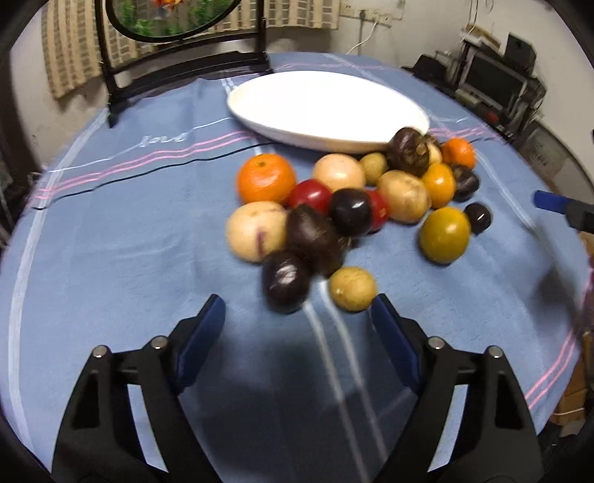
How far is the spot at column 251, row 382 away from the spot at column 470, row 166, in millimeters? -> Measured point to point, the spot at column 251, row 382 and the spot at column 470, row 166 are 282 mm apart.
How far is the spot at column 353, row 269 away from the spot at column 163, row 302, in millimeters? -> Measured point to point, the spot at column 353, row 269 and the spot at column 163, row 302 are 116 mm apart.
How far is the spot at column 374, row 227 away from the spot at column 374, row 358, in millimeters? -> Measured point to point, the spot at column 374, row 227 and the spot at column 374, row 358 are 84 mm apart.
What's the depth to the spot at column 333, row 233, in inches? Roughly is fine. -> The spot at column 333, row 233 appears at a camera distance of 5 in.
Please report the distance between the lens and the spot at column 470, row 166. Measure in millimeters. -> The distance between the lens and the spot at column 470, row 166 is 192 mm.
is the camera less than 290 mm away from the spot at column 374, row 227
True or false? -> true
